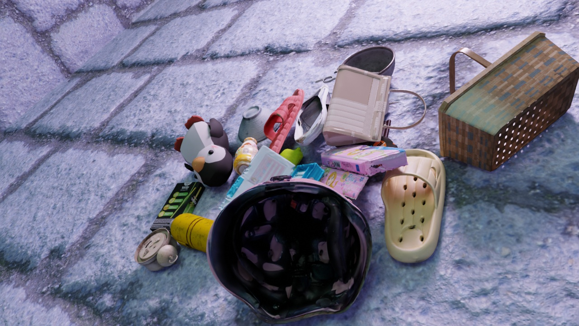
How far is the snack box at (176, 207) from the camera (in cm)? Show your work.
Edge pixels: (198, 181), (168, 230)
Actual size ≈ 14.2 cm
Apparent size = √((198 − 168)² + (230 − 181)²) = 57 px
Focal length ≈ 420 px
Distance = focal length × actual size ÷ apparent size = 420 × 14.2 ÷ 57 = 104.6 cm
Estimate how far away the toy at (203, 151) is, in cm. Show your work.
Edge pixels: (211, 118), (210, 186)
Actual size ≈ 17.6 cm
Apparent size = √((211 − 210)² + (186 − 118)²) = 68 px
Distance = focal length × actual size ÷ apparent size = 420 × 17.6 ÷ 68 = 108.7 cm
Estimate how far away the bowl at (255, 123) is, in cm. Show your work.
Edge pixels: (251, 106), (243, 142)
Actual size ≈ 10.0 cm
Apparent size = √((251 − 243)² + (142 − 106)²) = 37 px
Distance = focal length × actual size ÷ apparent size = 420 × 10.0 ÷ 37 = 113.5 cm
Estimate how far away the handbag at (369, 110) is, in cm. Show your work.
Edge pixels: (329, 104), (426, 105)
Actual size ≈ 20.7 cm
Apparent size = √((426 − 329)² + (105 − 104)²) = 97 px
Distance = focal length × actual size ÷ apparent size = 420 × 20.7 ÷ 97 = 89.6 cm
